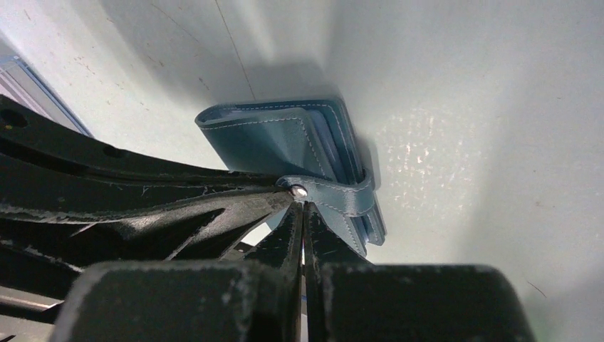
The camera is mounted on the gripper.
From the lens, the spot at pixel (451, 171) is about 12.7 cm away.
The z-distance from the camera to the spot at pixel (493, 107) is 10.1 cm.
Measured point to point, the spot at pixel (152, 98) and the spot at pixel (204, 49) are 6.9 cm apart.
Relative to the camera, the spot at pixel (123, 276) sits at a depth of 3.3 cm.
